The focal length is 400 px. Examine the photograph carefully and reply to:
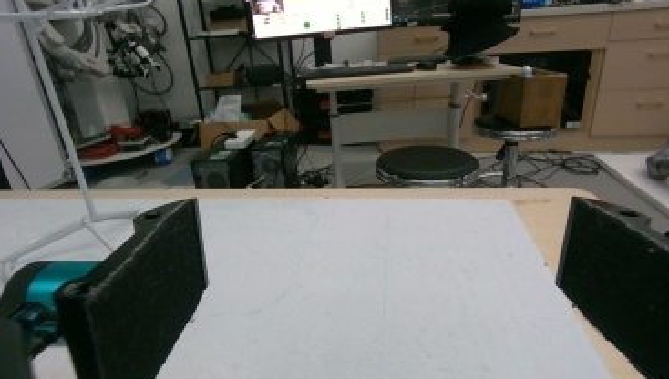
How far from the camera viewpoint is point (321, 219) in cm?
39.9

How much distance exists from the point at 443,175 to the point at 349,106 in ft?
5.68

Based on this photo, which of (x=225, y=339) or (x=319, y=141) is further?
(x=319, y=141)

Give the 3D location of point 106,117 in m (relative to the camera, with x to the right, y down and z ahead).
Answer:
(-1.626, -0.513, 2.847)

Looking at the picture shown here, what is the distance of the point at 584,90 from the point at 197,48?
280.5 centimetres

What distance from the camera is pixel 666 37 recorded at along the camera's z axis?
2.14 m

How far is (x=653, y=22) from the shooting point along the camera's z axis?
6.990ft

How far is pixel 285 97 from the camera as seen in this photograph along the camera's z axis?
2.98 metres

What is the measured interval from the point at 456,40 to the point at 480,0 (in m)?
0.16

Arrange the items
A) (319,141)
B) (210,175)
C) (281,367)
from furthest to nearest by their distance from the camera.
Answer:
1. (319,141)
2. (210,175)
3. (281,367)

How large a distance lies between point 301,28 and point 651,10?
1.91m

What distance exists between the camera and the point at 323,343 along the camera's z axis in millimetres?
242

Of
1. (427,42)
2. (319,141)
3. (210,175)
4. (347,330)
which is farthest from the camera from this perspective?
(319,141)

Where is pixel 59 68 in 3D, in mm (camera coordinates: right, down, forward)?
(-1679, -740, 2439)

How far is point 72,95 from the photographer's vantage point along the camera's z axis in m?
2.77

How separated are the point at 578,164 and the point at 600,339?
2405mm

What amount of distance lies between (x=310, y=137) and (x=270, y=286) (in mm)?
2725

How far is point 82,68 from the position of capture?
247.8 centimetres

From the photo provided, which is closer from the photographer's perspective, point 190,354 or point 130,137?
point 190,354

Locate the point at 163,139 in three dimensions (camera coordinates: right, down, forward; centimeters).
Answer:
(-125.7, -36.7, 292.7)

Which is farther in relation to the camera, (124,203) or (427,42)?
(427,42)

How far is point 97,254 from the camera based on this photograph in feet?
1.21

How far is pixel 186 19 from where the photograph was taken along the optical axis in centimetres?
311.0
